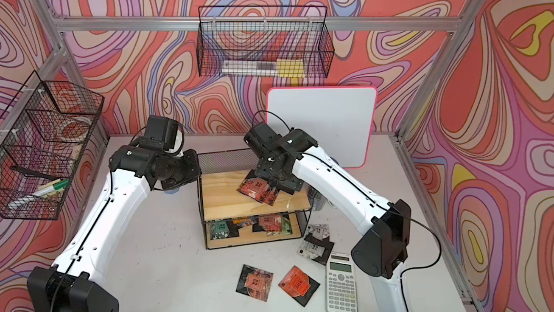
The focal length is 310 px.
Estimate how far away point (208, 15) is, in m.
0.915
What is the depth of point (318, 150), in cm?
60.3
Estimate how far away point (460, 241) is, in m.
0.951
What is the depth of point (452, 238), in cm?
98.2
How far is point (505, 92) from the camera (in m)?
0.777
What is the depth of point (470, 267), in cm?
90.8
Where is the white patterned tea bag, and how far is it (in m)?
(316, 244), 0.922 m
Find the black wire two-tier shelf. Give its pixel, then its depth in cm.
(230, 215), 82.2 cm
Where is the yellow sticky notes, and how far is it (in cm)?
(285, 65), 92.4 cm
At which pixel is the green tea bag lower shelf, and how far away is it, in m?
(219, 229), 0.946 m
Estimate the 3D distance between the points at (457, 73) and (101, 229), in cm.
108.6
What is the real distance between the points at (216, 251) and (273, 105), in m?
0.474
